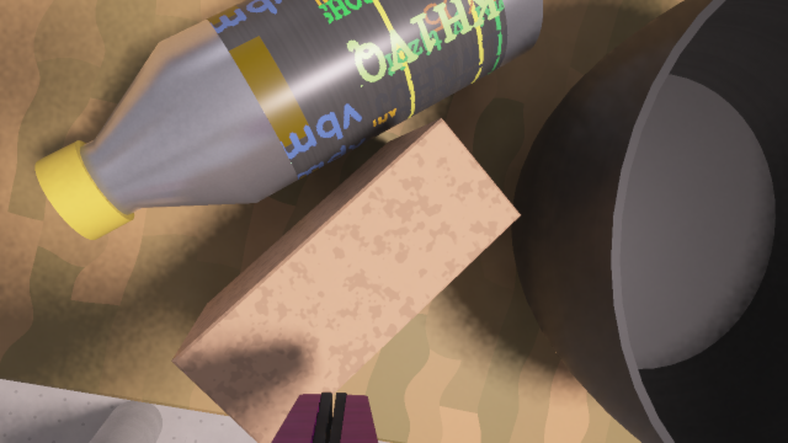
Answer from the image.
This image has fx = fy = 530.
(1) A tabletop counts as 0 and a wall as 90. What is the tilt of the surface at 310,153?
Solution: 56°
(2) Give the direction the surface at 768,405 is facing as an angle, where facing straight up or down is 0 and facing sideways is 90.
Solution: 77°
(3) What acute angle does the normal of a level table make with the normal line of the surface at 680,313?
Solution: 0°
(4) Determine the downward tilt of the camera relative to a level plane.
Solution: 77°
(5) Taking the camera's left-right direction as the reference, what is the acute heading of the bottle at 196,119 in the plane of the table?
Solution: 29°
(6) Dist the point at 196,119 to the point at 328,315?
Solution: 2.7 in
